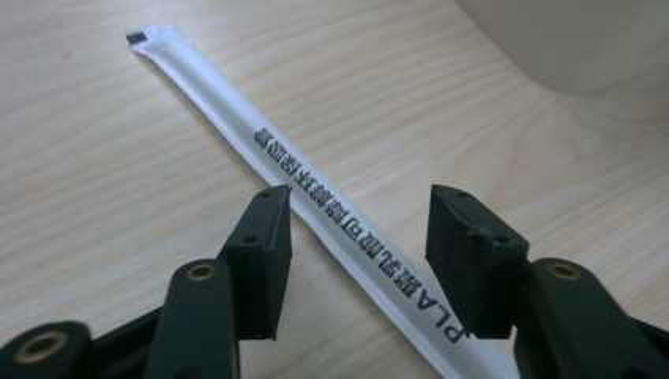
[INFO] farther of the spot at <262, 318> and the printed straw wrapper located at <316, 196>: The printed straw wrapper located at <316, 196>
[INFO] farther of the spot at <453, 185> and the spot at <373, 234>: The spot at <453, 185>
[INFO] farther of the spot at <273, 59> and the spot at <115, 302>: The spot at <273, 59>
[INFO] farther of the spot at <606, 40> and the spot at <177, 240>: The spot at <606, 40>
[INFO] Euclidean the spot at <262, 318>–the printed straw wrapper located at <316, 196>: 5.7 centimeters
